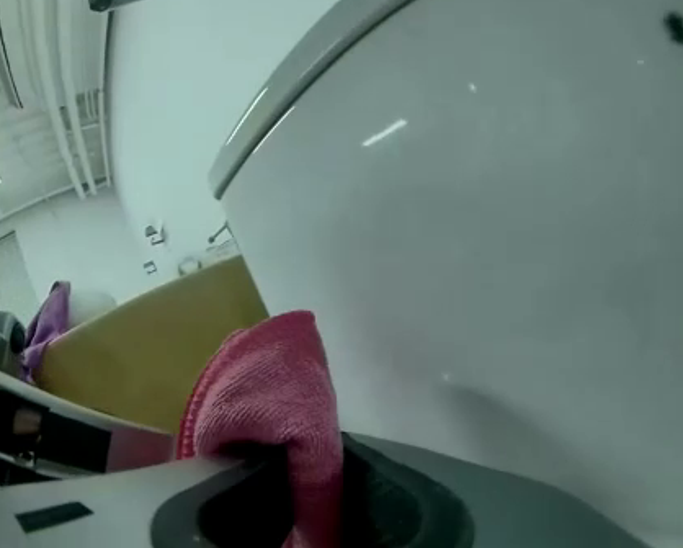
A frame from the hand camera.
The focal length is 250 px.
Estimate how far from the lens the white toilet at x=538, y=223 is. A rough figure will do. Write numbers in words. Seven centimetres.
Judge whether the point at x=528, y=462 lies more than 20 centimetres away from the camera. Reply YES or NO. NO.
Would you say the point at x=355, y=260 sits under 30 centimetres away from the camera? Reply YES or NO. YES.
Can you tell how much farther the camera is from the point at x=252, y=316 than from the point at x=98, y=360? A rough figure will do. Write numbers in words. Fifteen centimetres.
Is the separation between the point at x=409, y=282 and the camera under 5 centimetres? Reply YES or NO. NO.
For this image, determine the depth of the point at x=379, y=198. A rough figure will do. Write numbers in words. Ten centimetres.
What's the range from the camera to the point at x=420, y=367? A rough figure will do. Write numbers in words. Twelve centimetres.
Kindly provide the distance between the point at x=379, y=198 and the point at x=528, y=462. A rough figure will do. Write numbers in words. Fifteen centimetres.
